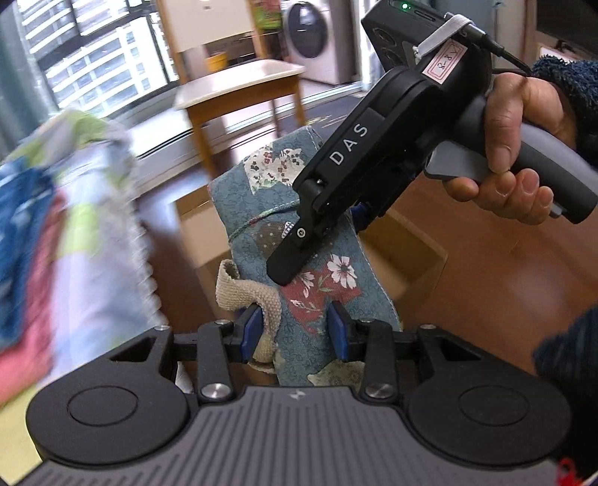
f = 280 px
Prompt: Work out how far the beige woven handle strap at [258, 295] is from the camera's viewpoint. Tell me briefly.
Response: It's roughly 14.3 centimeters from the lens.

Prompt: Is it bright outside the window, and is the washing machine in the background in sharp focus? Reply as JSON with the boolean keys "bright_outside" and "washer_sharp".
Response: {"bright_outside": true, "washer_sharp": false}

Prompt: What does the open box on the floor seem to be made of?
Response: Brown cardboard

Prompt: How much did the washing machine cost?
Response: Can't tell from the photo

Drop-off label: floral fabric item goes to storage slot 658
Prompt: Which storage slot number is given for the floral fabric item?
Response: The floral fabric item goes to storage slot 658.

